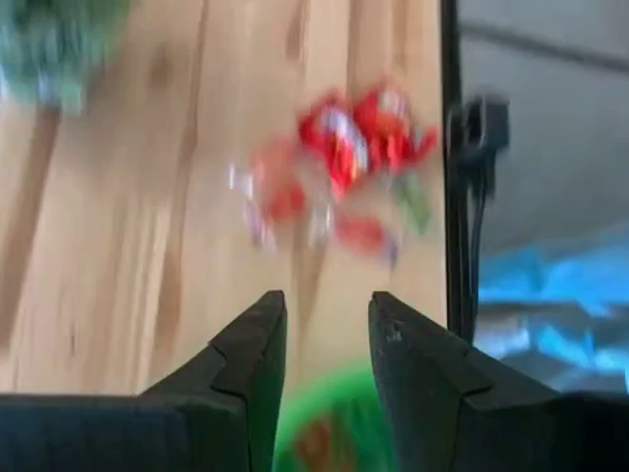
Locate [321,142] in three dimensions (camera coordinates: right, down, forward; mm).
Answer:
(5, -75, 341)

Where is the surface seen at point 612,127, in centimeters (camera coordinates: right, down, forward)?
(110.5, -40.1, 162.5)

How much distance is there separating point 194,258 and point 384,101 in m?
0.205

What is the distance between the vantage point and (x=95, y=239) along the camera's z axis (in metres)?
0.291

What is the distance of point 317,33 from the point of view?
384mm

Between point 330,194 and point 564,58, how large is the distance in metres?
1.704

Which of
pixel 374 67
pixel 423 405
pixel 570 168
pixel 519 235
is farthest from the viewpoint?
pixel 570 168

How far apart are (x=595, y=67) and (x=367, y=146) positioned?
1.771m

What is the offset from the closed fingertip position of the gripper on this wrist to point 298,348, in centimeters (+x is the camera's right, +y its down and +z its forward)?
(-1.7, 6.3, 20.4)

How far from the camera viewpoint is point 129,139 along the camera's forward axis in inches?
12.35

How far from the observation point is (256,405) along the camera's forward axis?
0.061m

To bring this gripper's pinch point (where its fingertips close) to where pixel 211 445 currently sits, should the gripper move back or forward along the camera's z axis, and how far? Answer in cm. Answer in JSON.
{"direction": "back", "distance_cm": 7.3}

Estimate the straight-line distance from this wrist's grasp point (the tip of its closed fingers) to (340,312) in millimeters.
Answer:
224

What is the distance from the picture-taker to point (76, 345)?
0.893ft

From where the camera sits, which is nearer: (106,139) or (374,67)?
(106,139)

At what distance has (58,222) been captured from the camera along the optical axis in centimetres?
28.6

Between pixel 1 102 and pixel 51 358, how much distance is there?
0.613ft

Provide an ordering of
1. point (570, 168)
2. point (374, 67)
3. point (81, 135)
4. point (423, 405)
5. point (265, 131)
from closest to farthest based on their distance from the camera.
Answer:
point (423, 405) < point (81, 135) < point (265, 131) < point (374, 67) < point (570, 168)

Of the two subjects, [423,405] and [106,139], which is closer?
[423,405]

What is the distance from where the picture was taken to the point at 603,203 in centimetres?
153.4

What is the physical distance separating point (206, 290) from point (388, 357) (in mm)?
236

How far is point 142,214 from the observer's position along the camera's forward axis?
0.997ft

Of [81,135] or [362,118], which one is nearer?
[81,135]

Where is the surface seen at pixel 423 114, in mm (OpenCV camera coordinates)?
(100, -111, 396)

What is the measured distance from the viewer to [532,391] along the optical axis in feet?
0.203

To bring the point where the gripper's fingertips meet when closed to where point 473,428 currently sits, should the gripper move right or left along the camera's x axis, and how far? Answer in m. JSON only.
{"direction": "right", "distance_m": 0.018}

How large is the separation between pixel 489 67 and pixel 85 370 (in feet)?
5.285
